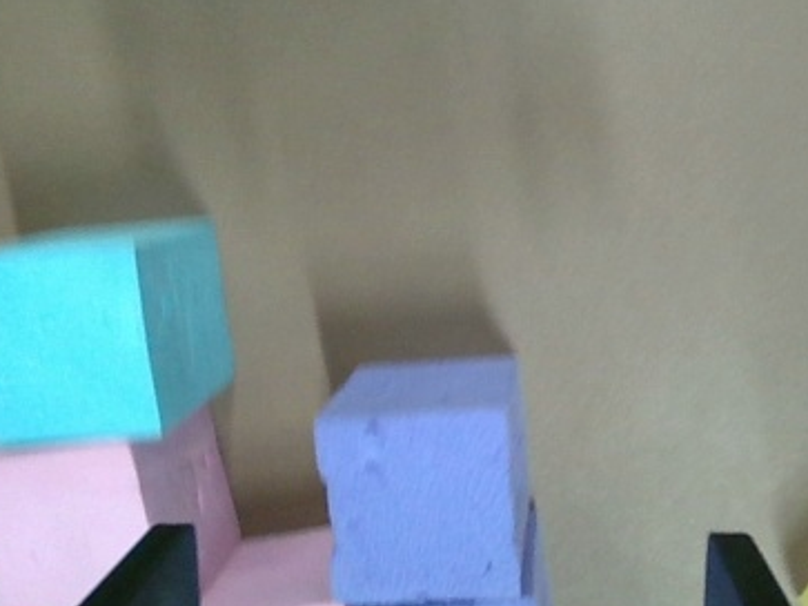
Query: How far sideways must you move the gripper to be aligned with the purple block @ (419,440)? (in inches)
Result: The side-to-side move that centers the gripper on the purple block @ (419,440) is 0.6 in left.
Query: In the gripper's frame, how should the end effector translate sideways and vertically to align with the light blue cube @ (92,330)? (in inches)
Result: The in-plane displacement from the gripper axis to the light blue cube @ (92,330) amounts to 4.5 in left and 1.2 in up.
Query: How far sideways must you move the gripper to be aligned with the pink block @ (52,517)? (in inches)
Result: The side-to-side move that centers the gripper on the pink block @ (52,517) is 5.2 in left.
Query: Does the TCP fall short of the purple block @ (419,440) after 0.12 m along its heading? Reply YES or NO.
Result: NO
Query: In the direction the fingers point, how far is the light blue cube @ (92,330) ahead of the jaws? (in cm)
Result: Only counting the approach direction, the light blue cube @ (92,330) is forward of the fingertip plane by 9.4 cm.
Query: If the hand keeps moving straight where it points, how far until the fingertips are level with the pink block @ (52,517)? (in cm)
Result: Projected onto the approach axis, the distance from the fingertips to the pink block @ (52,517) comes to 9.9 cm.
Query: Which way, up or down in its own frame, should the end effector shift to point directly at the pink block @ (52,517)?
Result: To aim directly at the pink block @ (52,517), the end effector must shift, in its own frame, down.
